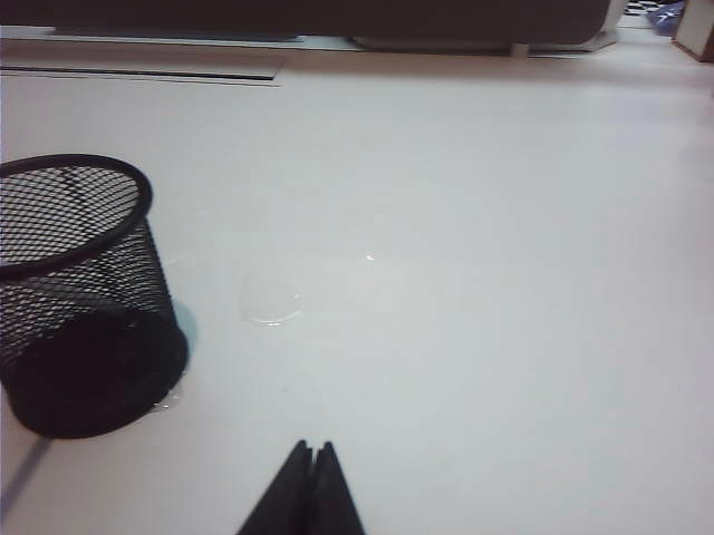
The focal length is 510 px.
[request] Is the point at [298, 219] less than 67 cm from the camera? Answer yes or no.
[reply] Yes.
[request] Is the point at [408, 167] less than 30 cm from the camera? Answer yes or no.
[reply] No.
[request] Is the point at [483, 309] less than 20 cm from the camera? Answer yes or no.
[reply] No.
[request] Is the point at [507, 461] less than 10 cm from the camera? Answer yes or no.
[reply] No.
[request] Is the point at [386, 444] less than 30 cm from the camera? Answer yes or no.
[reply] Yes.
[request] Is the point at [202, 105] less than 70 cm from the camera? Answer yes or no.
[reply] Yes.
